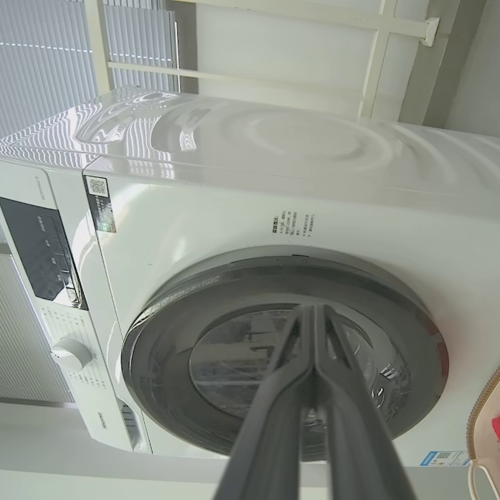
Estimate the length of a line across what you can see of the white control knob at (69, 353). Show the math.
True size ≈ 5.2 cm
Edges: (58, 342), (83, 367)
Size in pixels = sqrt((83 - 58)^2 + (367 - 342)^2) = 35 px
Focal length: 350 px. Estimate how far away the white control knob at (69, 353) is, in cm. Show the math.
Distance from the camera = focal length * true size / size in pixels = 350 * 5.2 / 35 = 52.0 cm
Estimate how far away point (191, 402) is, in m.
0.55
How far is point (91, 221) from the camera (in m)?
0.39
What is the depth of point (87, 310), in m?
0.47
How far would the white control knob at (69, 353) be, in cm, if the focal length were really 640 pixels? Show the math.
Distance from the camera = focal length * true size / size in pixels = 640 * 5.2 / 35 = 95.1 cm
